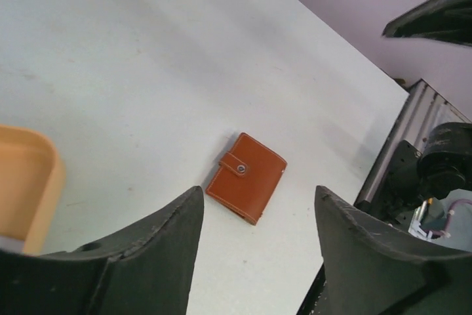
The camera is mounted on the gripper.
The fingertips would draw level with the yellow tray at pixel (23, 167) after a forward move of 10 centimeters.
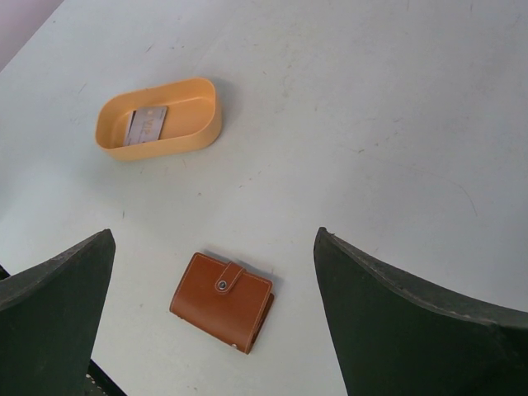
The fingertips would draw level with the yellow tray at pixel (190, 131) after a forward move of 33 centimeters.
